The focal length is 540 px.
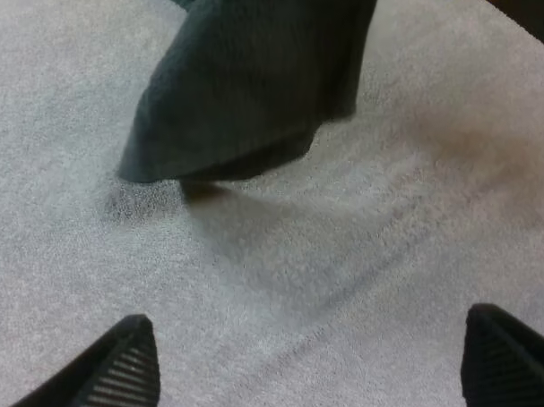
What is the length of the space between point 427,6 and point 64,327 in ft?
1.73

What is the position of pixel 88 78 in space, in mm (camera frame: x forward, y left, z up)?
(529, 174, 119)

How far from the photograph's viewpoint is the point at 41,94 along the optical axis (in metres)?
0.51

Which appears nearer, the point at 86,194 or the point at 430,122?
the point at 86,194

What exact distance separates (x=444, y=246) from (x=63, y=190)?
33.1 centimetres

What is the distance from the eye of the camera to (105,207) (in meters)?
0.46

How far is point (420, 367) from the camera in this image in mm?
420

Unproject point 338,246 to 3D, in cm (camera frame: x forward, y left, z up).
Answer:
(46.6, -5.7, -3.7)

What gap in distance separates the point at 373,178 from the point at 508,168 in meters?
0.14

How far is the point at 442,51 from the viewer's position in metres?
0.61

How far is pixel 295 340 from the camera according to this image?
41.8 centimetres

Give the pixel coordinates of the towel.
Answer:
(251, 88)

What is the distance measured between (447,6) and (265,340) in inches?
18.51

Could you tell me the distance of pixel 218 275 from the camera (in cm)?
43.9

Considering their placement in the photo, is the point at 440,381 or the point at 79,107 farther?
the point at 79,107

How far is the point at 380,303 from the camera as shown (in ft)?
1.45

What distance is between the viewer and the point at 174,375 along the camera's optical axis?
0.40 meters

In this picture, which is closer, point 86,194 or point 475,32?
point 86,194
